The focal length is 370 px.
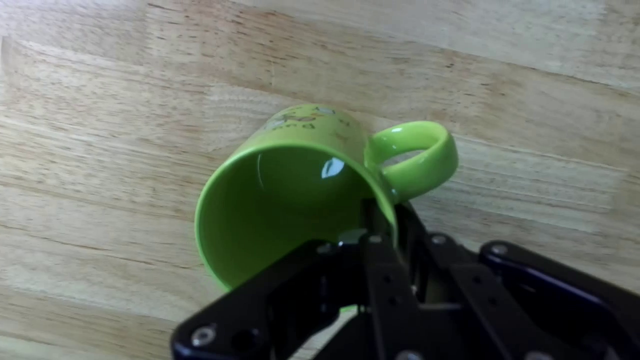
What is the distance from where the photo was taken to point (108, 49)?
0.247 metres

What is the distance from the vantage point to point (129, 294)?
1.007ft

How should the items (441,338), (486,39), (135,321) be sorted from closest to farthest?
(441,338) → (486,39) → (135,321)

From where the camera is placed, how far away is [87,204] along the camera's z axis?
0.283 m

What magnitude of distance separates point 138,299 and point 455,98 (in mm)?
296

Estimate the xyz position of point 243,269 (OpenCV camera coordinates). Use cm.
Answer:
(-3.8, 4.3, 17.9)

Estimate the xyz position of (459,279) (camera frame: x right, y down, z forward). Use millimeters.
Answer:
(37, 26, 98)

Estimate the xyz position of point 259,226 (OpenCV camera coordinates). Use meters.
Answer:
(-0.036, 0.026, 0.214)

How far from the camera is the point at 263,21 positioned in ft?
0.781

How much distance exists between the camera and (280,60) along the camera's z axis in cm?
24.5

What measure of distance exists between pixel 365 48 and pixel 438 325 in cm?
19.5

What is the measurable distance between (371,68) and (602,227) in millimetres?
210

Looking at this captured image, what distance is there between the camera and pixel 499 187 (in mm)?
267

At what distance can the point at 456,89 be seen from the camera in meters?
0.247

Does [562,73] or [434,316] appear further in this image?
[562,73]

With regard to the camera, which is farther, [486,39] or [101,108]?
[101,108]

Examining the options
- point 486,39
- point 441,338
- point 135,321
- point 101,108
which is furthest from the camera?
point 135,321

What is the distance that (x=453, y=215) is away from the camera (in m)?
0.275

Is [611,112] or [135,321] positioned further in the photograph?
[135,321]

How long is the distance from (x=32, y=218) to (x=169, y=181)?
0.118 metres

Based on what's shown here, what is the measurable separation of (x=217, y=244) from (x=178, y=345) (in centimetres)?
9.1

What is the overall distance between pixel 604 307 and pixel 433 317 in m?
0.045

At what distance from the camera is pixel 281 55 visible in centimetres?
24.4
